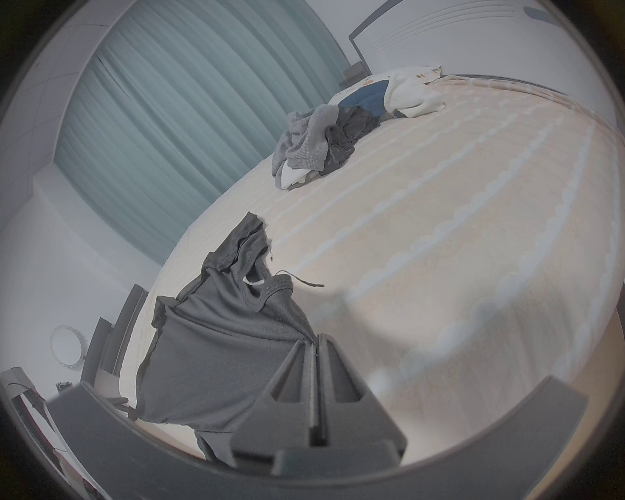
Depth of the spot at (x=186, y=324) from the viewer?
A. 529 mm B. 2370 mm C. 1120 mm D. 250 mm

D. 250 mm

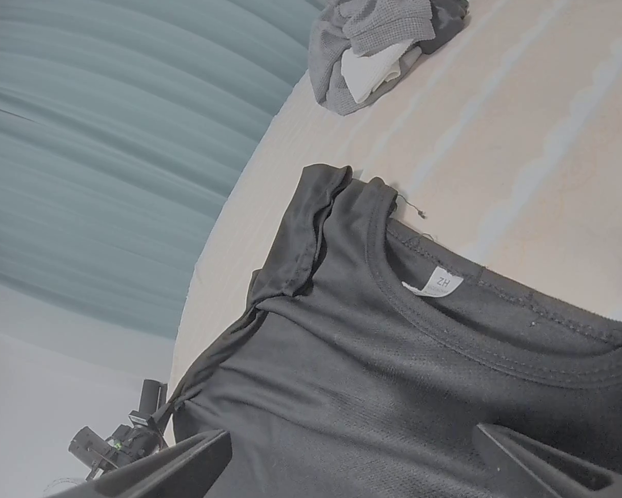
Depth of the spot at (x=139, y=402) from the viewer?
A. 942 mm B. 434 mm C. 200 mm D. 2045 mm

D. 2045 mm

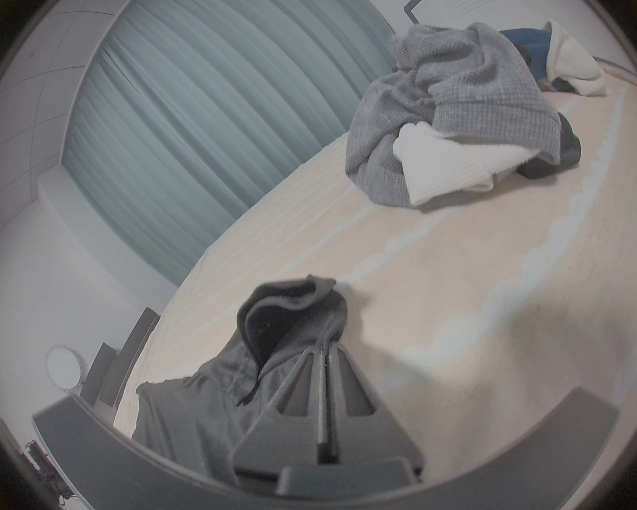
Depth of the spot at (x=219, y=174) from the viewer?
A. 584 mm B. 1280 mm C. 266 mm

B. 1280 mm

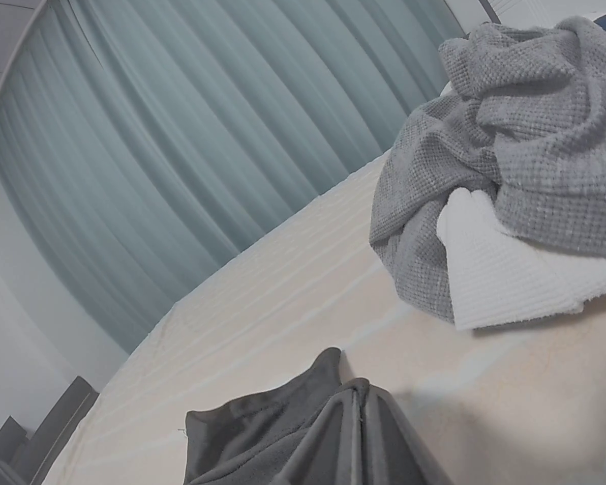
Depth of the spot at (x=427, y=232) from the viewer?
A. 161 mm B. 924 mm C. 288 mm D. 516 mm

A. 161 mm

